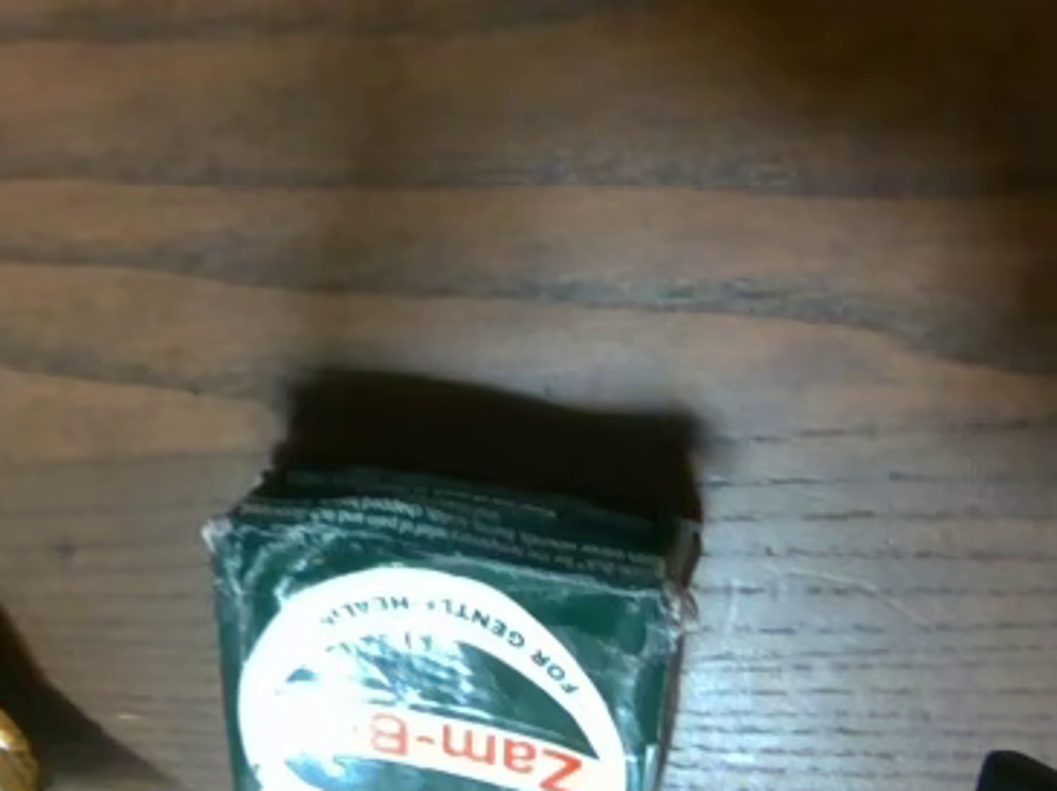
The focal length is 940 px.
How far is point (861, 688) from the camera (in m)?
0.136
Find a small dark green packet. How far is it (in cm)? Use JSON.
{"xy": [450, 609], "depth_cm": 11.8}
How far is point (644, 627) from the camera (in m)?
0.110
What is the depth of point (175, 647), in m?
0.164
